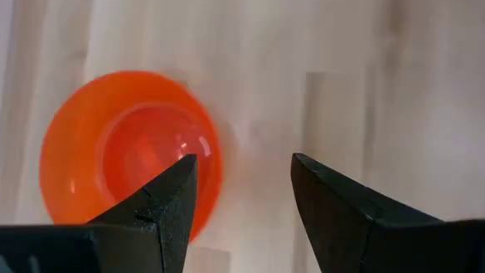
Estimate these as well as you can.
Measured against the claw, the orange bowl @ column 127, row 153 lies left.
The forward distance from the fingertips along the approach axis to the orange bowl @ column 127, row 153 is 9 cm.
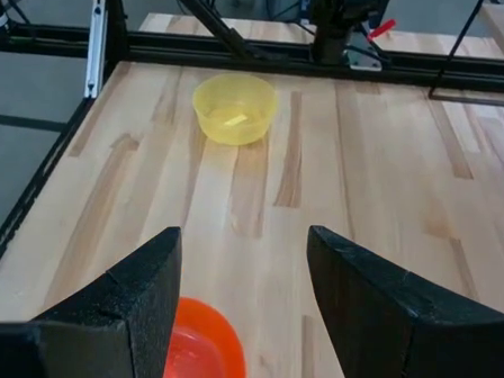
Measured against the claw, the orange bowl @ column 197, row 343 lies left.
The forward distance from the fingertips along the approach axis to the orange bowl @ column 197, row 343 is 16 cm.
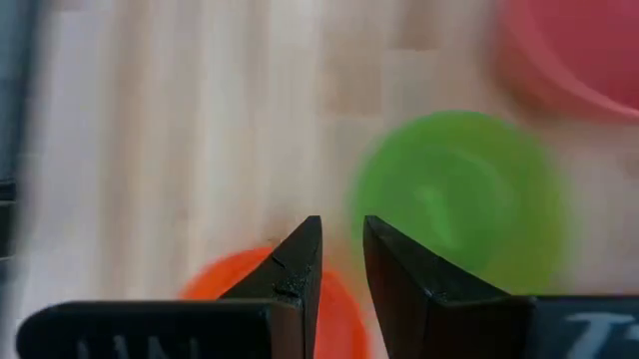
Measured against the claw, the green bowl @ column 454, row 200 lies right.
The forward distance from the fingertips along the approach axis to the green bowl is 10 cm.
